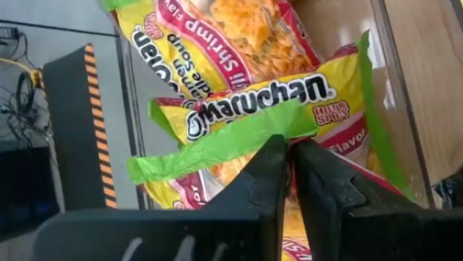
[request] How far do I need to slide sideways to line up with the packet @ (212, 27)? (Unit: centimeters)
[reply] Best guess: 3.9 centimeters to the left.
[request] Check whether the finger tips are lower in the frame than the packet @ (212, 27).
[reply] Yes.
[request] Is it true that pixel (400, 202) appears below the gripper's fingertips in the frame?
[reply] Yes.
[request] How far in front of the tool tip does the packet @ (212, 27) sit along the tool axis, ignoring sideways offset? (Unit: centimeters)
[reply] Something like 7.5 centimeters.
